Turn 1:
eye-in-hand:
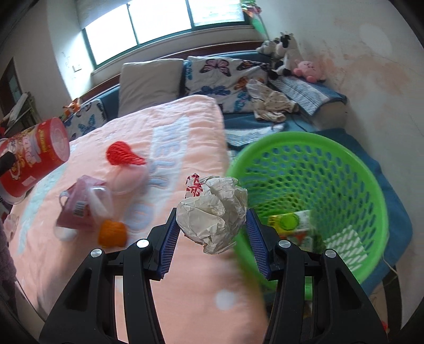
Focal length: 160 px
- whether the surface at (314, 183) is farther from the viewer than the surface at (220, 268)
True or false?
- true
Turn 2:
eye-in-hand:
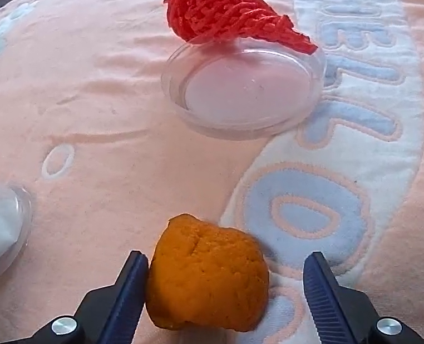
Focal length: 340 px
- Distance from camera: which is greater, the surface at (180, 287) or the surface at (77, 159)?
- the surface at (77, 159)
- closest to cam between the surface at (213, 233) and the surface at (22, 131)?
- the surface at (213, 233)
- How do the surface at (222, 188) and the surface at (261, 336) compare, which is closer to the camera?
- the surface at (261, 336)
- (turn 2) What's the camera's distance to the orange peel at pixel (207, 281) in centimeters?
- 10.8 cm
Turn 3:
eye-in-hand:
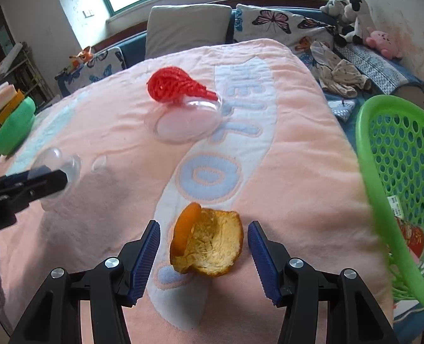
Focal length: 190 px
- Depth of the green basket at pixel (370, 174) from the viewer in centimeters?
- 11.0 cm
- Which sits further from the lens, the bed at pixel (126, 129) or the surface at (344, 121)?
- the surface at (344, 121)
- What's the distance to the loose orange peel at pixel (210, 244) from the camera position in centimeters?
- 11.1 cm
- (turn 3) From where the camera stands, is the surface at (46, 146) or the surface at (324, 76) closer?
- the surface at (46, 146)
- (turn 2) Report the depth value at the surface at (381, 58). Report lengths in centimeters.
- 19.4 cm
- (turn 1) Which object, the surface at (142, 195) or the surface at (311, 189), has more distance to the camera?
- the surface at (311, 189)
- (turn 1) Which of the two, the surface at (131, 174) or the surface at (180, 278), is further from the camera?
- the surface at (131, 174)
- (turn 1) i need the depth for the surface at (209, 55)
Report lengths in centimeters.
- 119.1 cm
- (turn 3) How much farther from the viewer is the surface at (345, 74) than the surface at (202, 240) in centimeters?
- 56.7 cm
